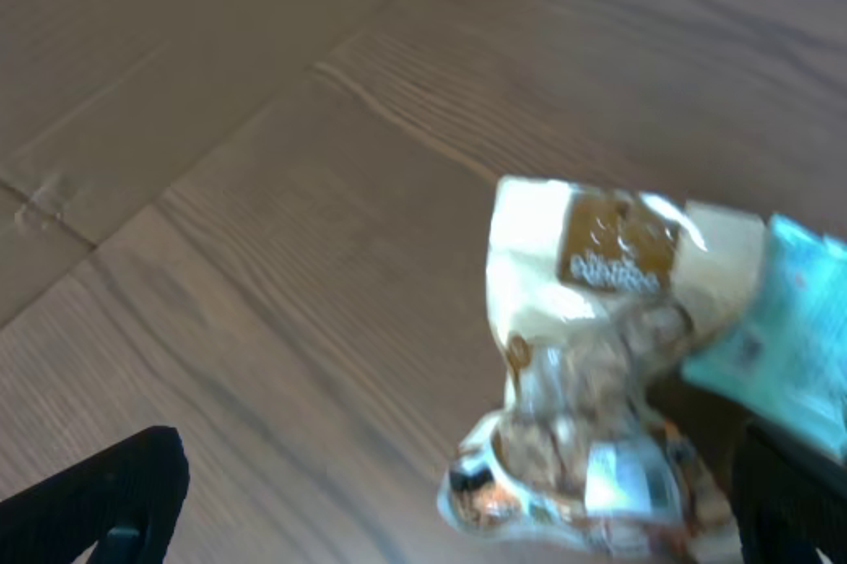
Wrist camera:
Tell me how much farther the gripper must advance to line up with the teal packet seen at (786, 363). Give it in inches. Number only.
6.8
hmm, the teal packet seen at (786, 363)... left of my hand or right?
right
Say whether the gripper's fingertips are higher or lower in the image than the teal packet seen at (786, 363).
lower
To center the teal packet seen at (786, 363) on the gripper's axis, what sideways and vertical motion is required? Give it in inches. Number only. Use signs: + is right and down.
[7.8, 4.1]
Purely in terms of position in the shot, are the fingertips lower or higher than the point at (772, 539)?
higher
